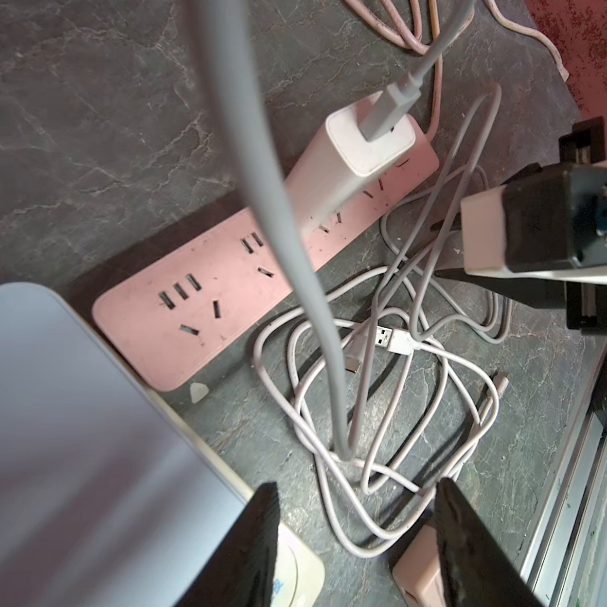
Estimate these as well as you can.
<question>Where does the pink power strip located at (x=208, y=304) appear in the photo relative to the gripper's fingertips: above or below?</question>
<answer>Above</answer>
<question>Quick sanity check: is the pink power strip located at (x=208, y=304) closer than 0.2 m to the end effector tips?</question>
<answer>Yes</answer>
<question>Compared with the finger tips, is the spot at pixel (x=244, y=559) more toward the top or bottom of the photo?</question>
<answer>Bottom</answer>
